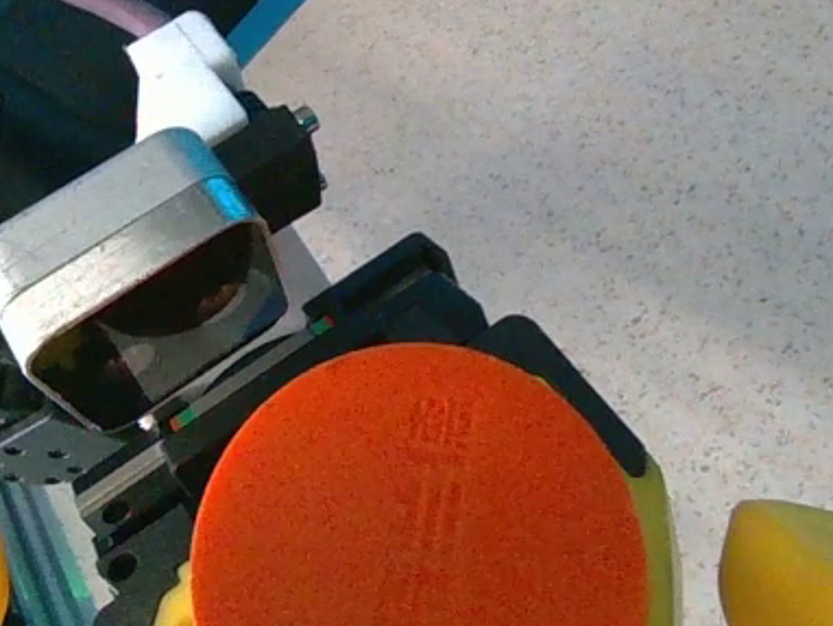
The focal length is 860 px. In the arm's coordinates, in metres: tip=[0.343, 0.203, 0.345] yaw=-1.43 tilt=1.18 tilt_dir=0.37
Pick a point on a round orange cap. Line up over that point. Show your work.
Round orange cap: at (421, 559)
Where the gripper would land: (360, 546)
Error right in the image ≈ 0.009 m
Error up in the image ≈ -0.003 m
Image right, in the arm's axes = (cos(yaw), sin(yaw)) = (cos(-1.43), sin(-1.43)) = (0.140, -0.990)
Image up, in the arm's axes = (-sin(yaw), cos(yaw)) = (0.990, 0.140)
Move = error right × image right + error up × image up = 0.009 × (0.140, -0.990) + (-0.003) × (0.990, 0.140) = (-0.002, -0.009) m
New position = tip + move = (0.343, 0.203) + (-0.002, -0.009) = (0.341, 0.194) m
Length of the move = √((-0.002)² + (-0.009)²) = 0.009 m
Already lined up (within 0.02 m)? 0.009 < 0.02, so yes
